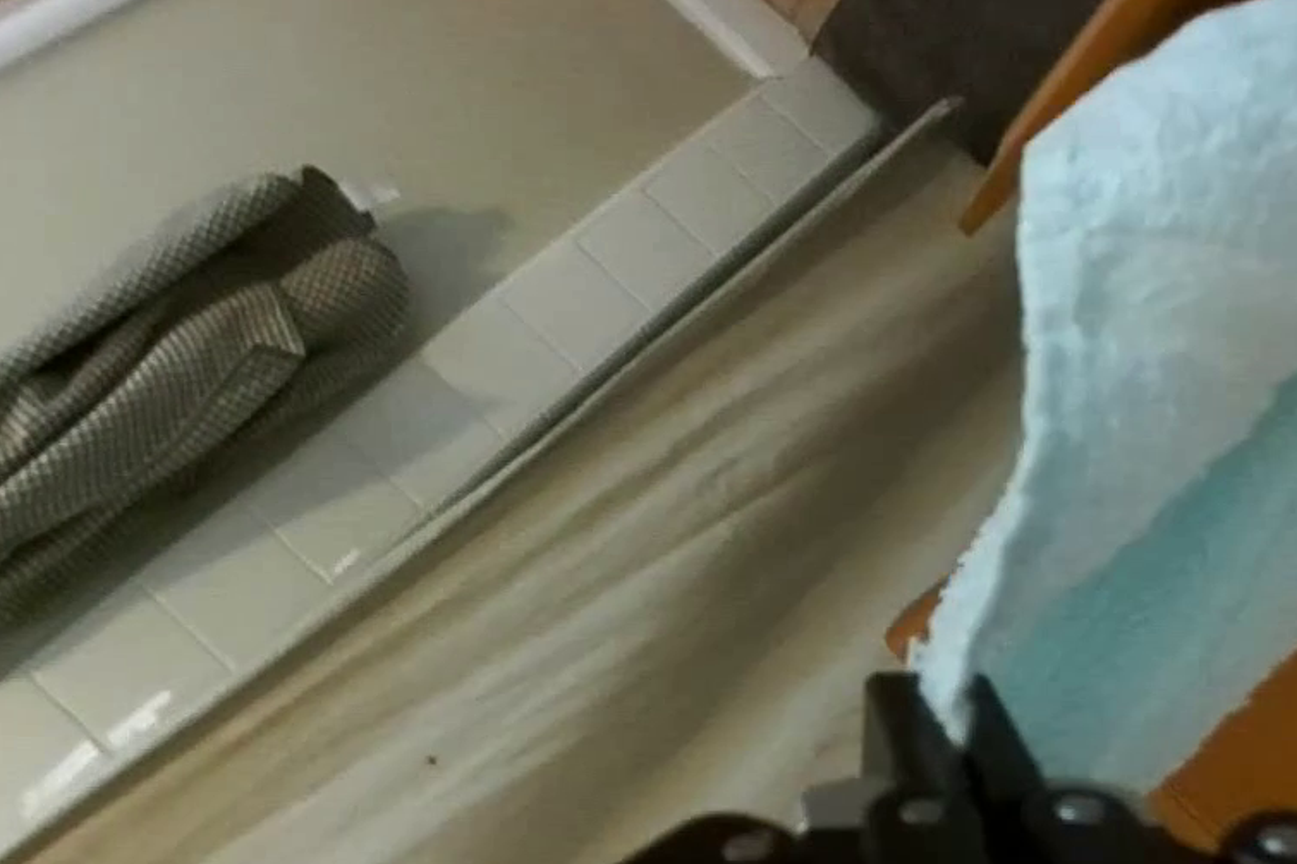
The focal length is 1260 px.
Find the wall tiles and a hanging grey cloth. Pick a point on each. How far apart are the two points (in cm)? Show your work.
Wall tiles: pixel (124, 669), depth: about 108.6 cm
Hanging grey cloth: pixel (69, 447), depth: about 102.0 cm
Gap in the image plane: about 18.4 cm
Depth gap = 108.6 - 102.0 = 6.6 cm
Total distance = sqrt(gap in the image plane^2 + depth gap^2) = sqrt(18.4^2 + 6.6^2) = 19.5 cm
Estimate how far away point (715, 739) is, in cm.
109.6
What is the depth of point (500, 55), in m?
1.442
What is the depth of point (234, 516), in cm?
115.9
